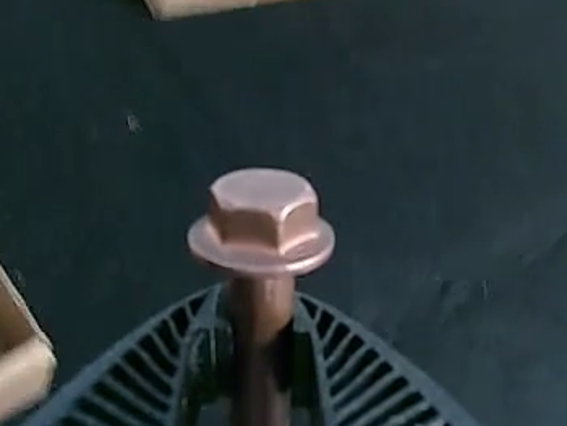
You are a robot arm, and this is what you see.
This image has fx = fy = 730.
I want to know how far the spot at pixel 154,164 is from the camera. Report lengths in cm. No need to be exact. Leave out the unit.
32

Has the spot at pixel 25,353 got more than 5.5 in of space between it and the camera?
yes

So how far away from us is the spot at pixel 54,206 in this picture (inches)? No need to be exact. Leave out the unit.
12

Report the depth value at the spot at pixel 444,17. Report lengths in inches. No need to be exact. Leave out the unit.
18

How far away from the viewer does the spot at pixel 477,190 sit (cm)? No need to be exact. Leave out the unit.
38

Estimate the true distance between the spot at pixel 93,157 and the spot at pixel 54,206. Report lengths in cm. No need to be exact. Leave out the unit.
3

